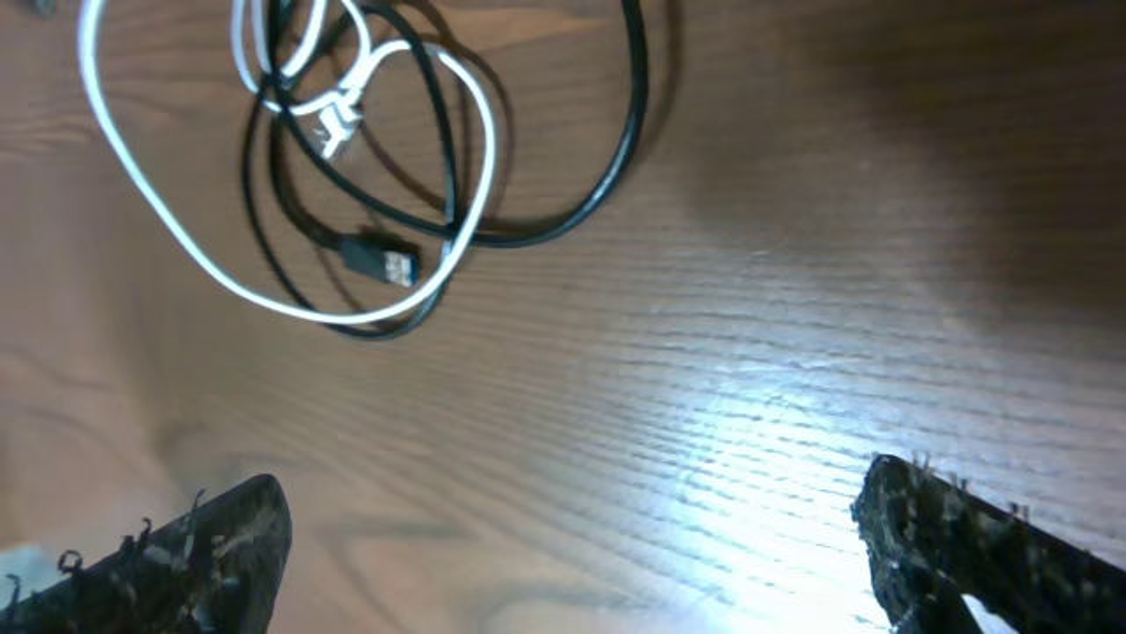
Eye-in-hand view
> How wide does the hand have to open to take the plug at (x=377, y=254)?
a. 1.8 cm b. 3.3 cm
a
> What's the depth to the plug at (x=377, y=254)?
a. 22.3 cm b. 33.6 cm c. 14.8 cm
a
